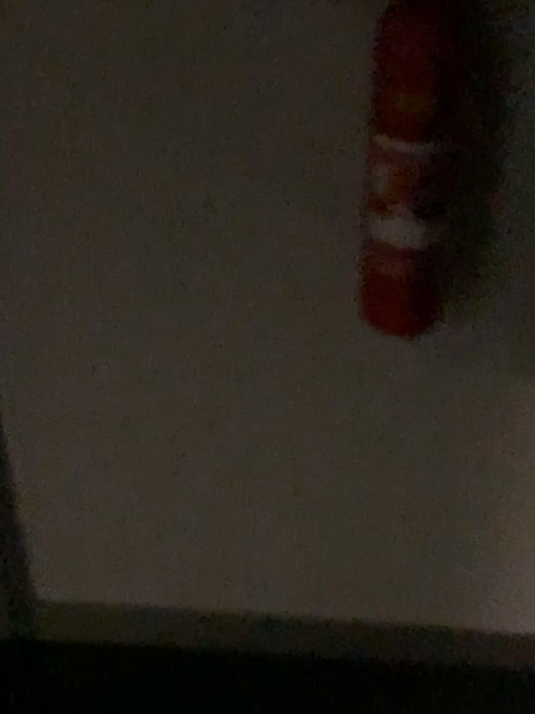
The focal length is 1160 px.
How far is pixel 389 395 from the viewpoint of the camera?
161 centimetres

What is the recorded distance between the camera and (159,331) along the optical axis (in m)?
1.58

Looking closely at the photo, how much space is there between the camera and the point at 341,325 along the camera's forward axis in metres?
1.55

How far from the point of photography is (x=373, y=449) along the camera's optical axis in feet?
5.46

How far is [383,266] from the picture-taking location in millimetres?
1385

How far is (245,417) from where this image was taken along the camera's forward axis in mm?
1653

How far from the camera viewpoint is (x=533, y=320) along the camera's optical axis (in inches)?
59.4

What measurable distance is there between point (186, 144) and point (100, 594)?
0.81 meters

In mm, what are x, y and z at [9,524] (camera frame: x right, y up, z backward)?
(-393, -255, -1813)

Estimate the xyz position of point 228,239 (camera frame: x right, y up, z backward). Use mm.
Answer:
(-49, 149, -1484)

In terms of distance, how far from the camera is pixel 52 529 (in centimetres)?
182

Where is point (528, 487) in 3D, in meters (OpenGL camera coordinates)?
(0.38, -0.19, -1.68)

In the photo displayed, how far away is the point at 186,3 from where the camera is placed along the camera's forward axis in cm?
131
